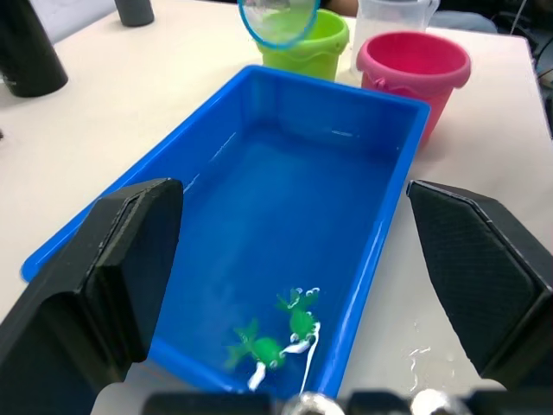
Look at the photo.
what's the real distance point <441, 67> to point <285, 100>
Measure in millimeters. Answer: Looks like 179 mm.
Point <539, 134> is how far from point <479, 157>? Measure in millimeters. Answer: That's roughly 104 mm.
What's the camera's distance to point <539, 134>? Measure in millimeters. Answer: Around 398 mm.
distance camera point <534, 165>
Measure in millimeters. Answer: It's about 360 mm away.
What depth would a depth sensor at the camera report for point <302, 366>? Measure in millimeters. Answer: About 210 mm.
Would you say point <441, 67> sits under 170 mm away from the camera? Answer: no
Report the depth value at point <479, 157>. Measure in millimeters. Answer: Depth: 367 mm.
